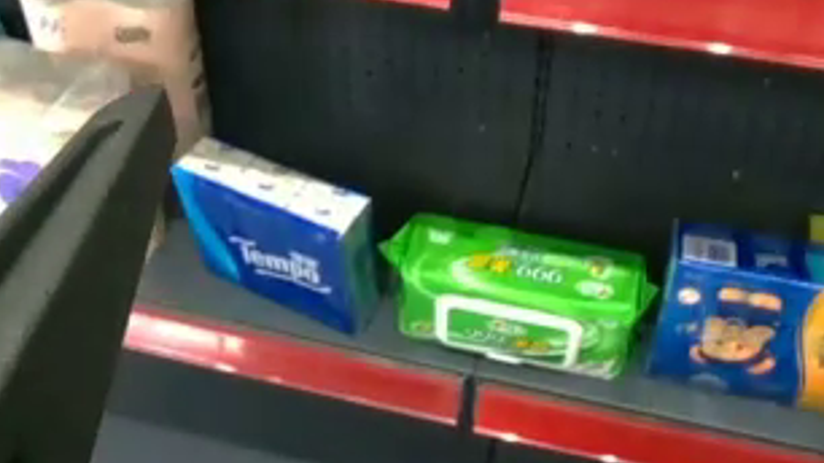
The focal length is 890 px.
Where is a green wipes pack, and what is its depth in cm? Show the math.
Location: (526, 300)
Edge pixels: (400, 273), (637, 321)
Size in pixels = √((637 − 400)² + (321 − 273)²) = 242 px
True size ≈ 17.4 cm
Distance = focal length × true size ÷ size in pixels = 890 × 17.4 ÷ 242 = 64.0 cm
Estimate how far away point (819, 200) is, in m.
0.82
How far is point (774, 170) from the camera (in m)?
0.81
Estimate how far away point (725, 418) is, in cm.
66.5
